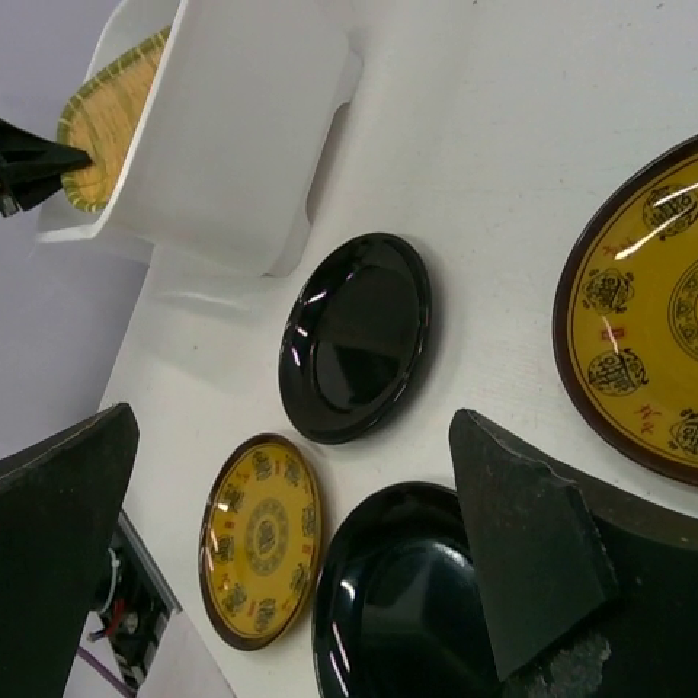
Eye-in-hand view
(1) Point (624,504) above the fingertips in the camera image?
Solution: No
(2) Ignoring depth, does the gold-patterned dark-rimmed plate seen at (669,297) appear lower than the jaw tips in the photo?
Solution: No
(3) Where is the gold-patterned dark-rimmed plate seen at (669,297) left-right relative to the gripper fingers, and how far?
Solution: 6.2 inches to the right
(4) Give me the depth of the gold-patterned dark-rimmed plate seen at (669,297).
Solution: Approximately 9.6 inches
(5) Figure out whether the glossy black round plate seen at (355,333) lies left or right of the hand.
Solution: Right
